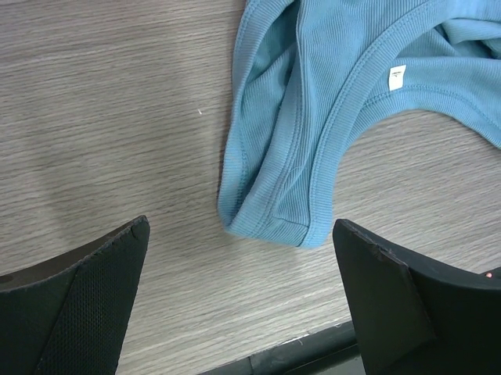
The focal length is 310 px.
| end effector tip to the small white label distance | 15.8 centimeters |
